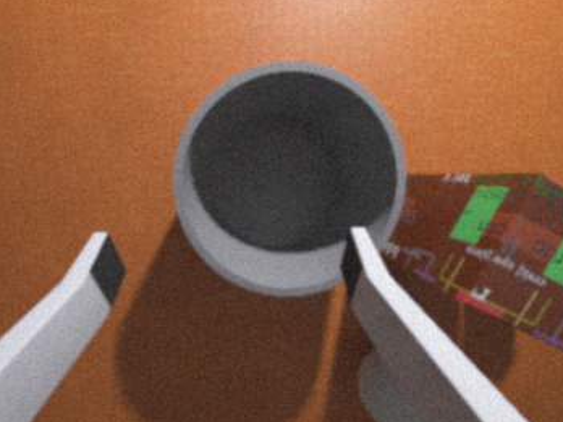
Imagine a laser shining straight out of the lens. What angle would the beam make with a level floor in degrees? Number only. 81
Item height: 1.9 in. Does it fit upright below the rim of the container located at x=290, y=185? yes
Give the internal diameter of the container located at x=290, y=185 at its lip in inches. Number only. 4.8
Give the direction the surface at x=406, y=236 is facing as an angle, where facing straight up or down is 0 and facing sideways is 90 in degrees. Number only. 90
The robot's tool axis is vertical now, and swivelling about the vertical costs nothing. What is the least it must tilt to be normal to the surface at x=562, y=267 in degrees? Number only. 0
